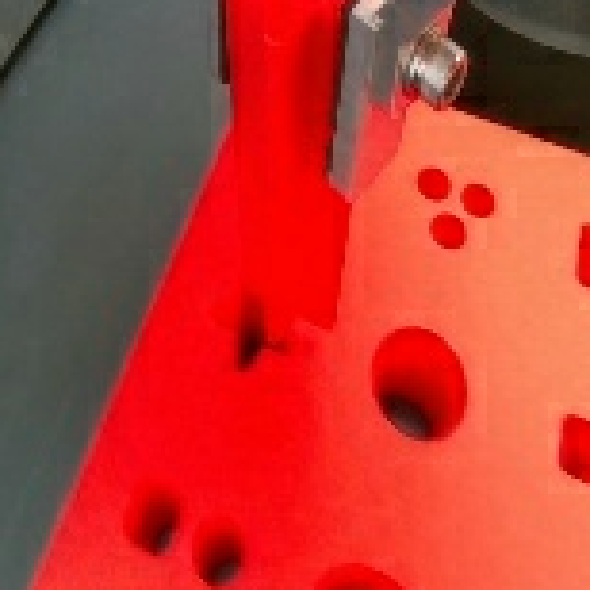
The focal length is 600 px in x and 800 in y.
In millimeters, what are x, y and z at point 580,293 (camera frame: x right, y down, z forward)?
(117, -1, 254)

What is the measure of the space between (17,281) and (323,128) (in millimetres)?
225

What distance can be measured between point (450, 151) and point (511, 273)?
0.05m

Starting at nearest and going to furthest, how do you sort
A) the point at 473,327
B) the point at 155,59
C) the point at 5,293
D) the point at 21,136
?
the point at 473,327 < the point at 5,293 < the point at 21,136 < the point at 155,59

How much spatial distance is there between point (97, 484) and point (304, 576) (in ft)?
0.25

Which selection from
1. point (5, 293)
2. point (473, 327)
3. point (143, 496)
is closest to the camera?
point (143, 496)

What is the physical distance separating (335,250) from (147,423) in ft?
0.32

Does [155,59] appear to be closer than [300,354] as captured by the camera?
No

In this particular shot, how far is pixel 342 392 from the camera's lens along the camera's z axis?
23.3cm

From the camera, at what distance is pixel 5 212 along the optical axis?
1.051ft

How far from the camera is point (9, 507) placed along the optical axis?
26.1 centimetres

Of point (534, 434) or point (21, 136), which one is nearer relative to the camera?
point (534, 434)

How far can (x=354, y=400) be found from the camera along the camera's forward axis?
0.23 meters

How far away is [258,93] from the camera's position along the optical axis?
0.427 ft

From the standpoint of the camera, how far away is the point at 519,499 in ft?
0.72

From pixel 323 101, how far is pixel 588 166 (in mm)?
195

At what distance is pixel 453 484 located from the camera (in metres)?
0.22

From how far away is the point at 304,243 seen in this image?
164 millimetres

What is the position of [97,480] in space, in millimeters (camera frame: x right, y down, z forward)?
(-71, 50, 217)

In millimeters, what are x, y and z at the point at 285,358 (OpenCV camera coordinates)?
(-4, 18, 238)

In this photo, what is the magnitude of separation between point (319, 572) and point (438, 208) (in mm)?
127

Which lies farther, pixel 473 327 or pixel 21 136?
pixel 21 136

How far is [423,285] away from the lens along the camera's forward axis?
252mm
